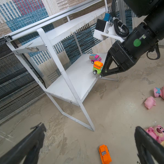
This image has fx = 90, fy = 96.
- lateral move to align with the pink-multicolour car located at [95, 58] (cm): right 3
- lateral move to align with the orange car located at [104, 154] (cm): right 5
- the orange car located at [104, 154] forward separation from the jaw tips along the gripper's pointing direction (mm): 92
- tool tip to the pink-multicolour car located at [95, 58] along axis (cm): 33
